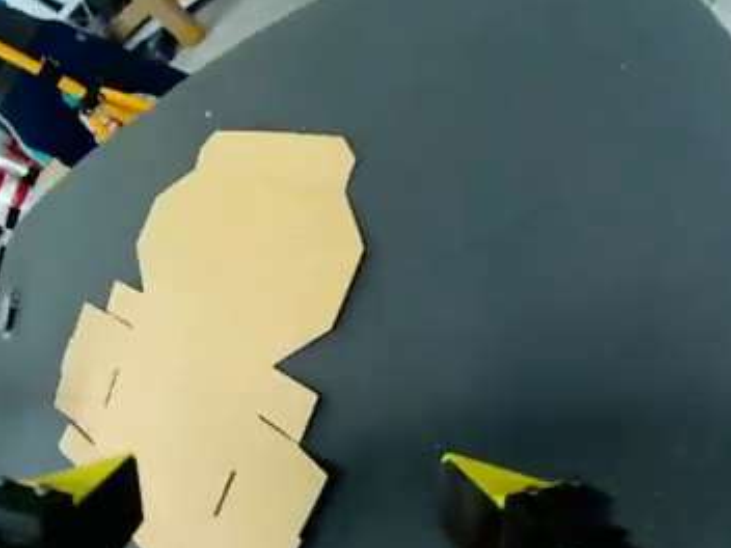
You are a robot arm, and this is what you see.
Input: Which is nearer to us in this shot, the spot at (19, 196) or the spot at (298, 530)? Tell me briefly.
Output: The spot at (298, 530).
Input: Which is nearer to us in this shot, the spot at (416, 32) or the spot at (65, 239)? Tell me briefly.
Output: The spot at (416, 32).
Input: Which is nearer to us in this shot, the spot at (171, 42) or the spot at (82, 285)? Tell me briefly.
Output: The spot at (82, 285).
